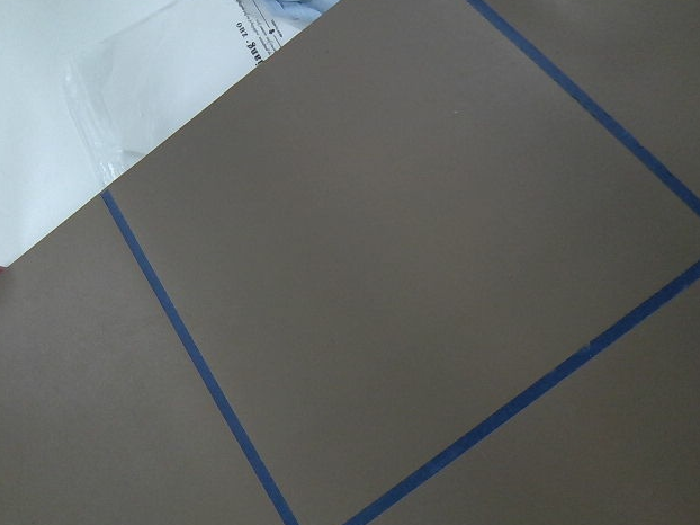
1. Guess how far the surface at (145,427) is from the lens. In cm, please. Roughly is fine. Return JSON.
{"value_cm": 47}
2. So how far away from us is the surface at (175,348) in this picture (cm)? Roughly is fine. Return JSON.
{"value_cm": 48}
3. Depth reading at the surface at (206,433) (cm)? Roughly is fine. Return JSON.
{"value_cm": 45}
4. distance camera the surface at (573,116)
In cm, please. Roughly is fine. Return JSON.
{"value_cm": 44}
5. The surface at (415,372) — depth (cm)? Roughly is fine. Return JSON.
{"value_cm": 42}
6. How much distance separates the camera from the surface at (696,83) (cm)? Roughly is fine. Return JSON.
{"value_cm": 42}
